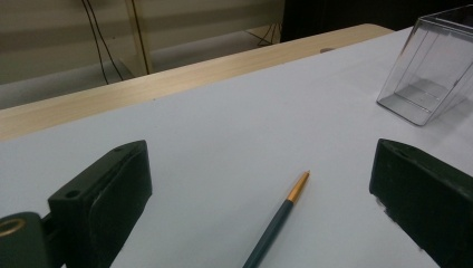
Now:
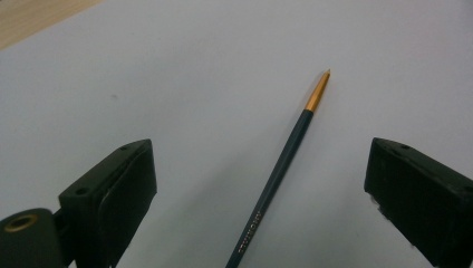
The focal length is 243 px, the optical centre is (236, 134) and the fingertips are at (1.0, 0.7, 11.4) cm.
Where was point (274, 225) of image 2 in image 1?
out of view
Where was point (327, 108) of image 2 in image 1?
[306, 202]
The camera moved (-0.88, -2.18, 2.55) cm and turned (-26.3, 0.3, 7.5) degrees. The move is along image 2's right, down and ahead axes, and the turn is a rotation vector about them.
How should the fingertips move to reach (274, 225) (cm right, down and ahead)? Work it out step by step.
Match in image 1: out of view, so can't triangulate
Depth by eye ≈ 13.7 cm
Right of the camera = (x − centre x) × depth ÷ focal length = (274 − 236) × 13.7 ÷ 243 = 2.1 cm
Down from the camera = (y − centre y) × depth ÷ focal length = (225 − 134) × 13.7 ÷ 243 = 5.1 cm
Offset = (right, down, depth) − fingertips = (2.1, 5.1, 13.7) − (1.0, 0.7, 11.4) = (1.1, 4.4, 2.3) cm
If I closed now, would that point be between the fingertips? no
